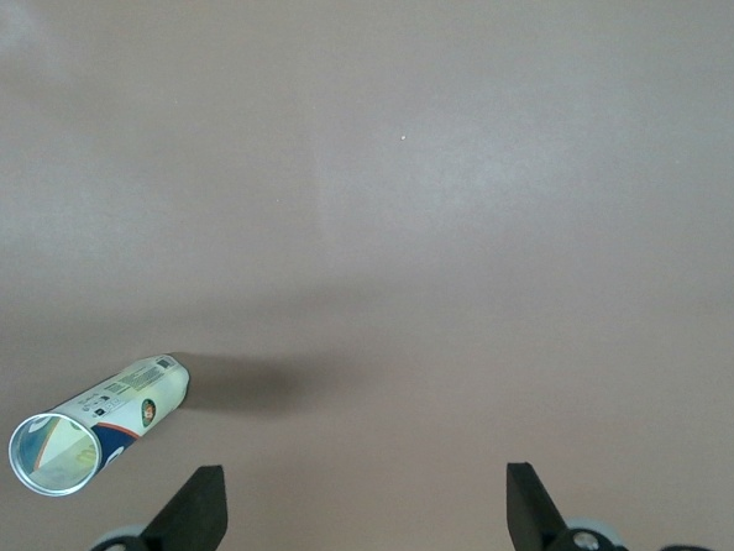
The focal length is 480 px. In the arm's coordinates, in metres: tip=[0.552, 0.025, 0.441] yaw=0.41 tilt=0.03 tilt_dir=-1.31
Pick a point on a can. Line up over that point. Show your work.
Can: at (67, 444)
Where the gripper would land: (387, 295)
Error right in the picture ~ -0.311 m
Error up in the picture ~ -0.121 m
Picture right, in the arm's axes = (cos(yaw), sin(yaw)) = (cos(0.41), sin(0.41)) = (0.917, 0.399)
Picture up, in the arm's axes = (-sin(yaw), cos(yaw)) = (-0.399, 0.917)
Move = error right * picture right + error up * picture up = -0.311 * (0.917, 0.399) + (-0.121) * (-0.399, 0.917) = (-0.237, -0.235) m
Target = tip + move = (0.552, 0.025) + (-0.237, -0.235) = (0.315, -0.210) m
Length of the move = sqrt((-0.237)**2 + (-0.235)**2) = 0.334 m
Lined up before moving (within 0.02 m)? 0.334 >= 0.02, so no
